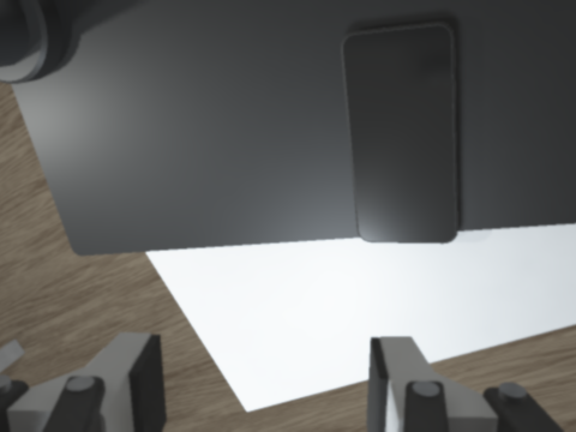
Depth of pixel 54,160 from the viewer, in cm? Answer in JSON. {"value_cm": 47.9}
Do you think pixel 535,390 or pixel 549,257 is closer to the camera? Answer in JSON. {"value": "pixel 549,257"}
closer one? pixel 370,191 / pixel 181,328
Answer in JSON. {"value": "pixel 370,191"}
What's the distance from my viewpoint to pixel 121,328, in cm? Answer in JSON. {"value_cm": 186.6}
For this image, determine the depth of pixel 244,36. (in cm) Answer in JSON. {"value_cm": 38.2}
